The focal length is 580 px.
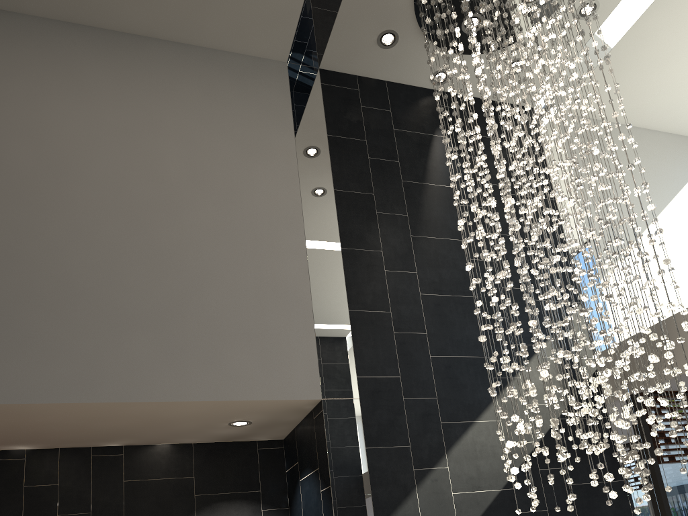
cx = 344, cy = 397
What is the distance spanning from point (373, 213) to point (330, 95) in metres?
1.23

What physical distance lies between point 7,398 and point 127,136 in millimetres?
2210

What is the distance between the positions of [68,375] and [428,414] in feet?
8.52

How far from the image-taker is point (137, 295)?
13.4 ft

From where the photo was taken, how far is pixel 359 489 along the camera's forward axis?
418cm

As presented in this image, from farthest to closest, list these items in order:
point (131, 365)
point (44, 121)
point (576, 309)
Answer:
point (44, 121) > point (131, 365) > point (576, 309)

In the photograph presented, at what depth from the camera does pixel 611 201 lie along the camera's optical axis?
3.77 m

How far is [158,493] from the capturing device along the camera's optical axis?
4965mm

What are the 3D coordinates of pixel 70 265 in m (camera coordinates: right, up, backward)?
(-1.88, 0.91, -4.00)

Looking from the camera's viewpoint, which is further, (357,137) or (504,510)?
(357,137)

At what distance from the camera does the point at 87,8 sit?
4479 mm

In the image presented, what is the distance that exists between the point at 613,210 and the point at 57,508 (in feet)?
16.1

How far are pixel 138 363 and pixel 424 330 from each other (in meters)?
2.25

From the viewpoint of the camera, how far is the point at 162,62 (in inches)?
186

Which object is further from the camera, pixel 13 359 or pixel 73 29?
pixel 73 29

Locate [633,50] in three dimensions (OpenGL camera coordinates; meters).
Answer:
(2.73, 3.27, -5.45)

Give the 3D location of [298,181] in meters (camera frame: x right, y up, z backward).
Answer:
(-0.38, 1.80, -4.81)

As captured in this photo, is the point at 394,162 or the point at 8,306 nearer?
the point at 8,306

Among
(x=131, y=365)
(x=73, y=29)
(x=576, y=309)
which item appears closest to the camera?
(x=576, y=309)

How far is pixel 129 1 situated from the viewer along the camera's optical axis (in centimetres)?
446

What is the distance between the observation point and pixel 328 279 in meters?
4.62

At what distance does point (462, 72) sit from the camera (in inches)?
216

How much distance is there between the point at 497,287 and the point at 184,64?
324cm
